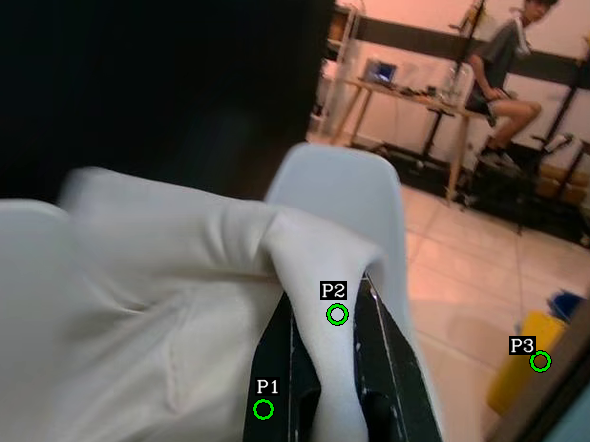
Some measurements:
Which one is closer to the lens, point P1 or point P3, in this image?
Point P1.
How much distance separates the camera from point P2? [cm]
Approximately 7.6 cm.
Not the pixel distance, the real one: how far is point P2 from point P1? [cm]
Approximately 2.2 cm.
